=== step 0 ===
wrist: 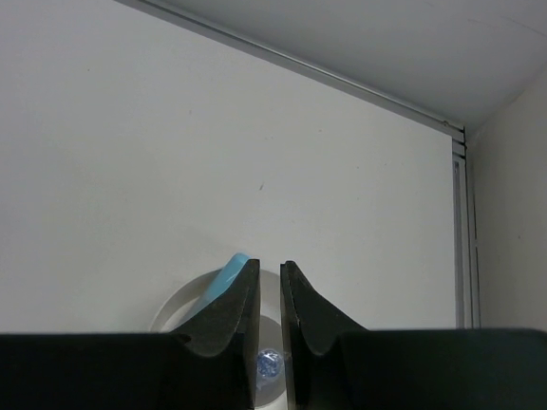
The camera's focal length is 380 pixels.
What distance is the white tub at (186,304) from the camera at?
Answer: 29.6 cm.
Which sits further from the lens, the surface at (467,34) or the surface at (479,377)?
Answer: The surface at (467,34).
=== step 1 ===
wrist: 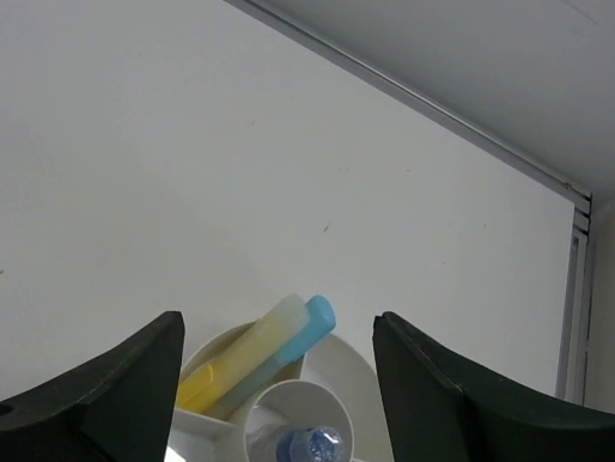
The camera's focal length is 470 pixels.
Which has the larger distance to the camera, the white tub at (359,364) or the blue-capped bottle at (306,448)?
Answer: The white tub.
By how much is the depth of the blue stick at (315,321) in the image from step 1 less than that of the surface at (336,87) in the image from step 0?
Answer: 32.6 cm.
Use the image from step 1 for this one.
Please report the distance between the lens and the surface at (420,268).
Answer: 47.5 cm.
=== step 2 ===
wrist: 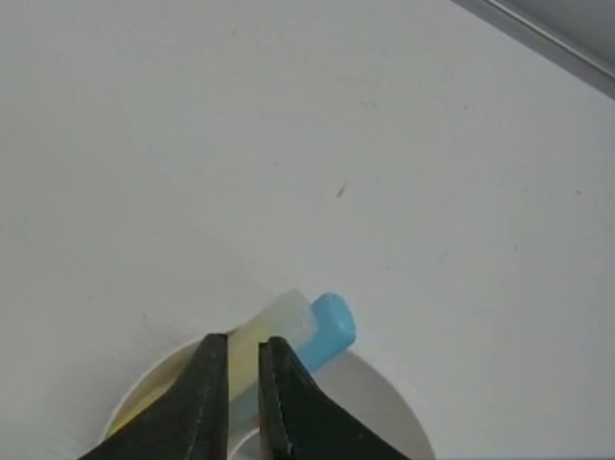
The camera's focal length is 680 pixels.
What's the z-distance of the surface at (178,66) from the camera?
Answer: 44.2 cm.
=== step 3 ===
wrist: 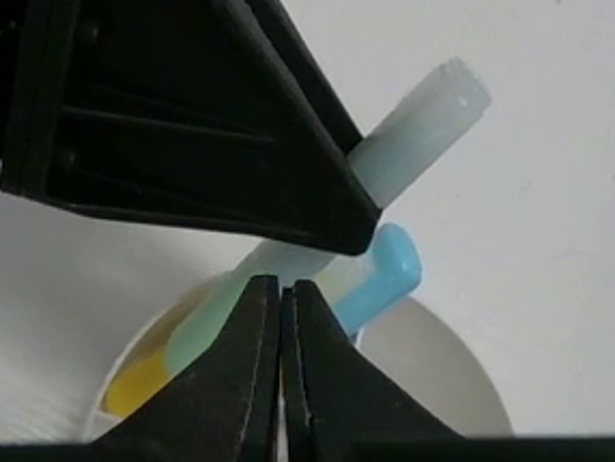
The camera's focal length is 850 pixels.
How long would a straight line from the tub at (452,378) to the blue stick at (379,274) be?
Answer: 6.4 cm.
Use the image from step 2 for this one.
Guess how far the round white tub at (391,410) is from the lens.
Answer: 29.9 cm.
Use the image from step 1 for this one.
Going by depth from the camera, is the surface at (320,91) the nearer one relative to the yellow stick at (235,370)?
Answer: No.
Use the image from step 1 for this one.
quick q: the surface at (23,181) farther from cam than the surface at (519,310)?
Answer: No.
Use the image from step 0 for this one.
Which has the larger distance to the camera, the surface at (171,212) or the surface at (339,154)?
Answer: The surface at (339,154).
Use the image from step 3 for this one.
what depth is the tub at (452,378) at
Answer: 30.3 cm.
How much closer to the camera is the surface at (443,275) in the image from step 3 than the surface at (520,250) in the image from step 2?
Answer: 6.6 cm.
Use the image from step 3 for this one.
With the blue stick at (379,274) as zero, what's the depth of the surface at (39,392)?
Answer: 7.7 cm.
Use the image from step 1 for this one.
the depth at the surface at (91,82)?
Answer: 44.5 cm.
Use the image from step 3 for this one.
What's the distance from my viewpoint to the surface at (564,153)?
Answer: 46.3 cm.
